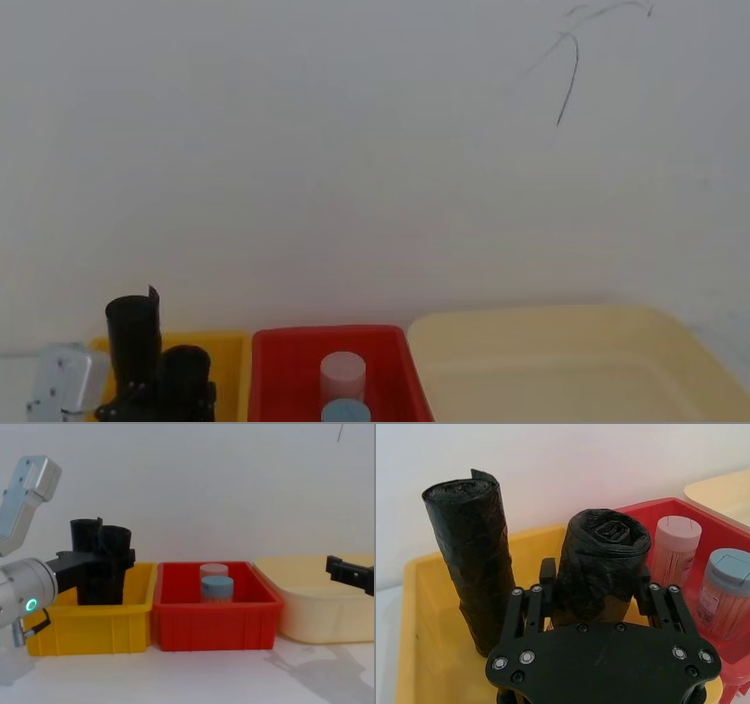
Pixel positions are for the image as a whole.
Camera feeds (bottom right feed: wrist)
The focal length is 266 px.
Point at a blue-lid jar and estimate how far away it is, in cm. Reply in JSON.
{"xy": [732, 590], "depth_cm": 23.3}
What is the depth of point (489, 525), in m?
0.181
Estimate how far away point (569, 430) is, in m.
0.363
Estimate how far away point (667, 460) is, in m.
0.472
